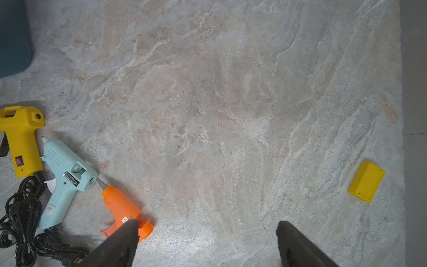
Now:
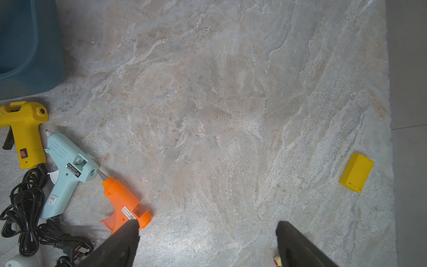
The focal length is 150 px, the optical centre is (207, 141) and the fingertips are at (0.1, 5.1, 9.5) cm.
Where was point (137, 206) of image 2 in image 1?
[138, 216]
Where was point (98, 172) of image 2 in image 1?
[97, 181]
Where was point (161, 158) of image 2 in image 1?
[163, 165]
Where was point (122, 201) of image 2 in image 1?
[122, 211]
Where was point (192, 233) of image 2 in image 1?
[195, 244]
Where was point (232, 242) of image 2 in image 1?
[236, 253]
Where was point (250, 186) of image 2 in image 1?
[255, 195]
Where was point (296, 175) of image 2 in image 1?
[303, 184]
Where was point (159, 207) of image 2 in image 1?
[161, 216]
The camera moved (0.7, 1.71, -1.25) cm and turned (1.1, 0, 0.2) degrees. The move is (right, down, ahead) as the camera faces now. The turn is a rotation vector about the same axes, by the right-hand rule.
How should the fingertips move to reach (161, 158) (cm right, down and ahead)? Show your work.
Match in image 1: (163, 165)
Lens distortion: small
Without the rotation = (163, 165) rotated by (-1.1, 0, -0.2) degrees = (163, 168)
Parallax in y = 168 - 158 = 10 px
Pixels from centre = 168 - 141 = 27 px
Depth = (focal length · move down - pixels from centre · move ahead) / parallax = (150 · 1.71 - 27 · (-1.25)) / 10 = (256.5 - (-33.75)) / 10 = 290.25 / 10 = 29.0 cm
Right of the camera ≈ -8.7 cm
Down from the camera ≈ 3.0 cm
Offset = (right, down, depth) - fingertips = (-8.7, 3.0, 29.0) - (0.1, 5.1, 9.5) = (-8.8, -2.1, 19.5) cm
Between the fingers? no
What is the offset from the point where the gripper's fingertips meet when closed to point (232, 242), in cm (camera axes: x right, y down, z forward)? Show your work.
Match in image 1: (236, 253)
Lens distortion: small
Without the rotation = (236, 253) rotated by (-1.1, 0, -0.2) degrees = (237, 257)
Parallax in y = 257 - 242 = 15 px
Pixels from centre = 257 - 141 = 116 px
Depth = (focal length · move down - pixels from centre · move ahead) / parallax = (150 · 1.71 - 116 · (-1.25)) / 15 = (256.5 - (-145)) / 15 = 401.5 / 15 = 26.8 cm
Right of the camera ≈ 4.5 cm
Down from the camera ≈ 16.9 cm
Offset = (right, down, depth) - fingertips = (4.5, 16.9, 26.8) - (0.1, 5.1, 9.5) = (4.4, 11.8, 17.3) cm
Between the fingers? no
